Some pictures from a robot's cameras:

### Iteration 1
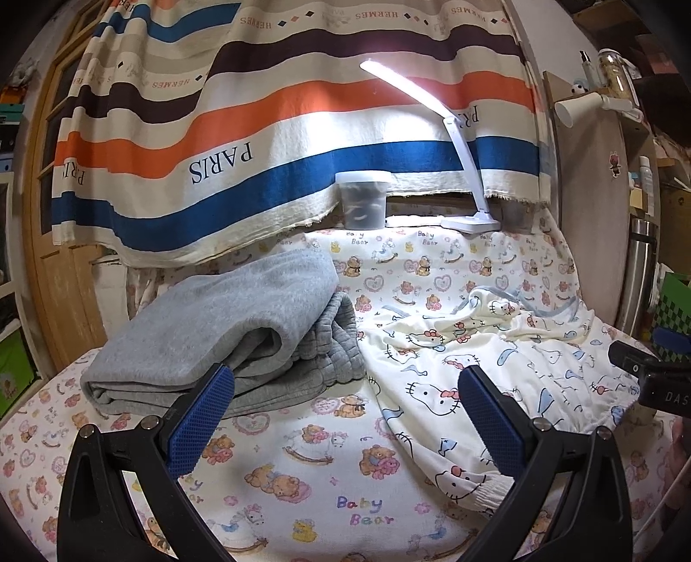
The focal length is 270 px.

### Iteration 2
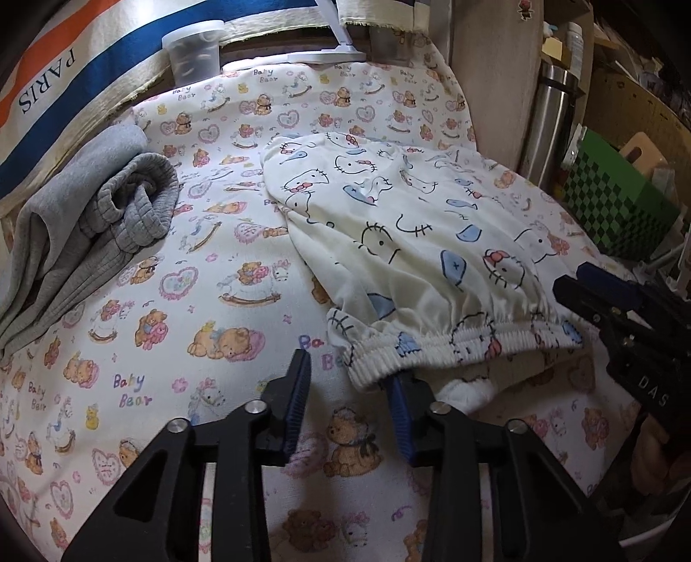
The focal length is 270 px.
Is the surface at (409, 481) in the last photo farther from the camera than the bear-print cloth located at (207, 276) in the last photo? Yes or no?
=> no
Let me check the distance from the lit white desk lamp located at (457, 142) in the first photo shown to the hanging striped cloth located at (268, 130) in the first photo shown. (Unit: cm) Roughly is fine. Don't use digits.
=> thirty-four centimetres
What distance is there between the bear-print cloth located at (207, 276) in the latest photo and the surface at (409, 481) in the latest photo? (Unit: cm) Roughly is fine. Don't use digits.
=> eighteen centimetres
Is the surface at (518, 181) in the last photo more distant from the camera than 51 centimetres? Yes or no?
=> no
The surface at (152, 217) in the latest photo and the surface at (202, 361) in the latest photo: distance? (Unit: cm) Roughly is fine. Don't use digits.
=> fifteen centimetres
